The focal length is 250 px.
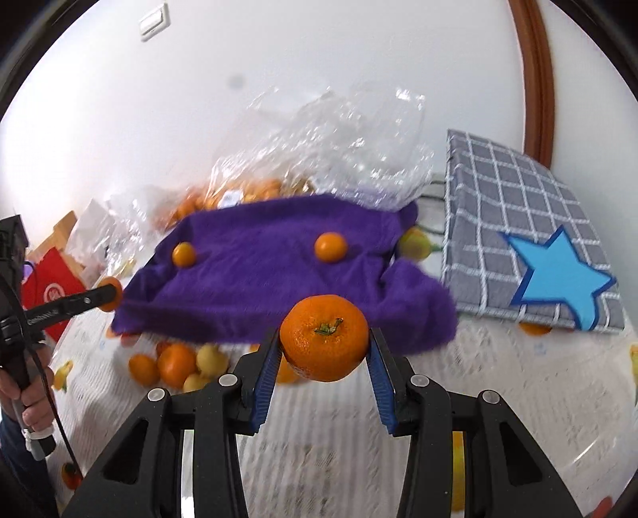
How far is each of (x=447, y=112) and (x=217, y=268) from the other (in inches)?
19.93

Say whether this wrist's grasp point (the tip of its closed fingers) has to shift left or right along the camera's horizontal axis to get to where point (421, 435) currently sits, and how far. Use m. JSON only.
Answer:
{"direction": "right", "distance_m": 0.025}

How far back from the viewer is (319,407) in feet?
0.513

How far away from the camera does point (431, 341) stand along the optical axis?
17.3 centimetres

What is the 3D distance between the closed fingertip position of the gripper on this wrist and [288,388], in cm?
7.4

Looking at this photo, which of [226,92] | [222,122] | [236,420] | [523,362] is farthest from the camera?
[222,122]

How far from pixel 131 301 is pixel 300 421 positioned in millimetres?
234

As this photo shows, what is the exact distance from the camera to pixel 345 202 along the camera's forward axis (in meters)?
0.311

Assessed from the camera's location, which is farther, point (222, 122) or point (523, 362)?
point (222, 122)

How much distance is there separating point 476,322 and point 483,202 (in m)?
0.164

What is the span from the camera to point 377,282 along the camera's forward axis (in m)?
0.220

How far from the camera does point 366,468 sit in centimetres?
11.7

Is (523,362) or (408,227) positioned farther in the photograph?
(408,227)

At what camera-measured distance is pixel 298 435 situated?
142mm

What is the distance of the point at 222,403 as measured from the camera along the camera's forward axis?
0.208 ft

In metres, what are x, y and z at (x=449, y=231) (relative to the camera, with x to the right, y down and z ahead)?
(0.140, -0.044, 0.246)

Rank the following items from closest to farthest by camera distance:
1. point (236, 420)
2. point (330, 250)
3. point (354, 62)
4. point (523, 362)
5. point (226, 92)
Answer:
1. point (236, 420)
2. point (523, 362)
3. point (330, 250)
4. point (354, 62)
5. point (226, 92)

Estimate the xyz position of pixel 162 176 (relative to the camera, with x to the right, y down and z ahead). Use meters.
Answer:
(-0.424, -0.250, 0.506)

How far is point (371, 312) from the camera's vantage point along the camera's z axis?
169 mm

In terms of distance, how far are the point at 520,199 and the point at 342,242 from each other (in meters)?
0.255

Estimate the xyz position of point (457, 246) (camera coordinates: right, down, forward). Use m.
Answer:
(0.139, -0.026, 0.228)

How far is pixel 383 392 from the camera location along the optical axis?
0.259 ft

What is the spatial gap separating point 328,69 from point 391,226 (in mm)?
354

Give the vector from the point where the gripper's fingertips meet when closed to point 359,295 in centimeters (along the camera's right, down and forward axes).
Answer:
(3.1, -1.5, 9.3)

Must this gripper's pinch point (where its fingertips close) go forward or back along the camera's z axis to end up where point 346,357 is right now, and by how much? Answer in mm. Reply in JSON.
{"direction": "back", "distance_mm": 29}

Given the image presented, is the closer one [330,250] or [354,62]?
[330,250]

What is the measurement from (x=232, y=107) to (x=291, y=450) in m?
0.562
